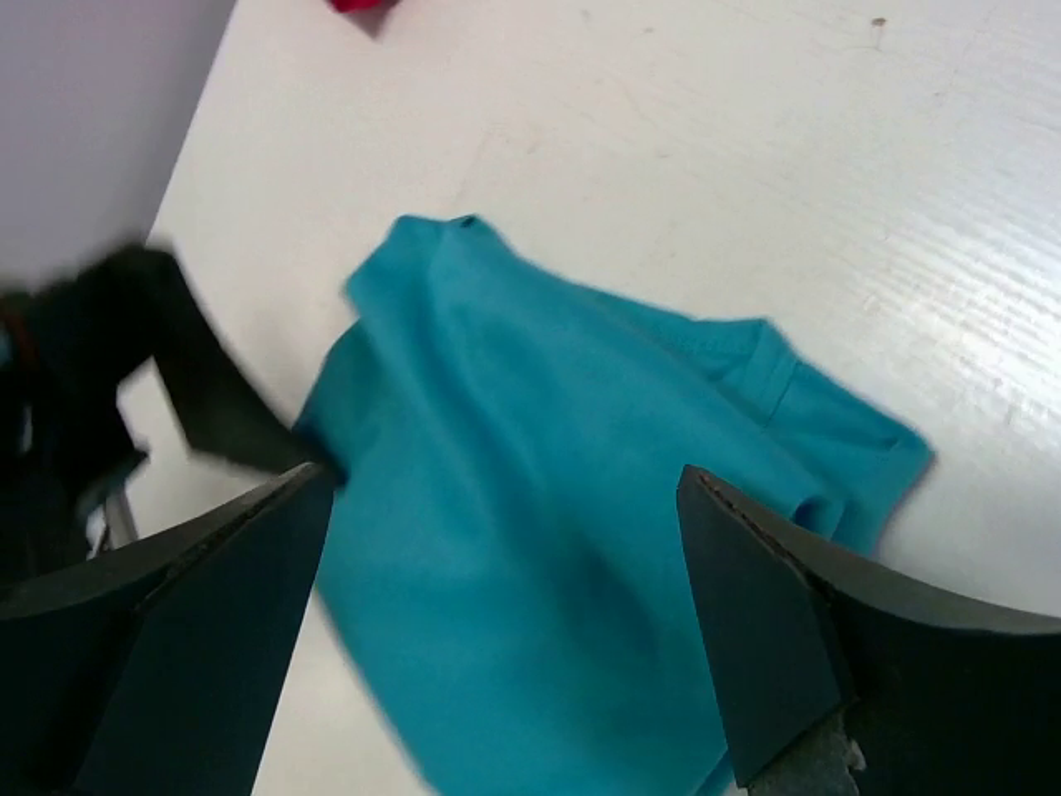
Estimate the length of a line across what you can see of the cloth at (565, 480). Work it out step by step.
Actual size ≈ 19.2 cm
Endpoints: (399, 732), (675, 315)
Size in pixels = sqrt((675 - 399)^2 + (732 - 315)^2) = 500 px
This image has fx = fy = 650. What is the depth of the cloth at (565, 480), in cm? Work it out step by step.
Distance from the camera = focal length * actual size / size in pixels = 650 * 19.2 / 500 = 25.0 cm
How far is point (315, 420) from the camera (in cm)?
30.4
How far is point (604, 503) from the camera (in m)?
0.21
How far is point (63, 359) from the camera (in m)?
0.23
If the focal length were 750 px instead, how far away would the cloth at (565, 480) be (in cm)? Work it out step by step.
Distance from the camera = focal length * actual size / size in pixels = 750 * 19.2 / 500 = 28.8 cm
